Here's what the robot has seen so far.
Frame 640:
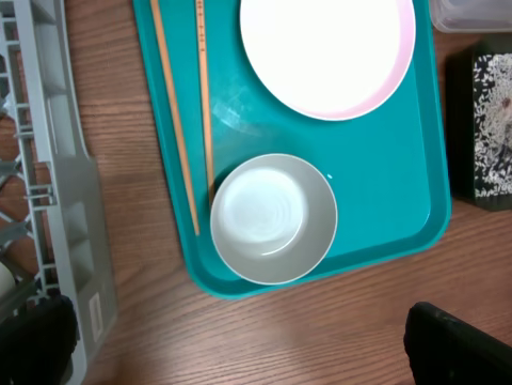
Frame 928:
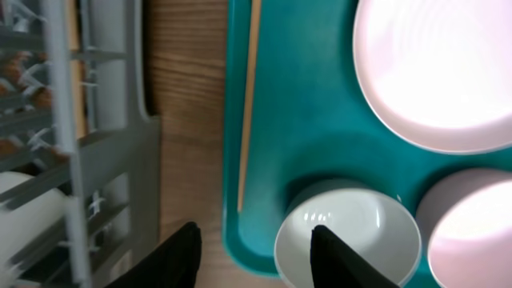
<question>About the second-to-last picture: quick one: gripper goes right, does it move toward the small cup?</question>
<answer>Yes</answer>
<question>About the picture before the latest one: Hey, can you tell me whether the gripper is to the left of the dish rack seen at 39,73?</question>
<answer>No</answer>
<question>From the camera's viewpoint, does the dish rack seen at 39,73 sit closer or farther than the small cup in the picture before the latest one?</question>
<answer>Closer</answer>
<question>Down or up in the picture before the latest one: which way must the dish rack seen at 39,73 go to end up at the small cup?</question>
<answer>Down</answer>
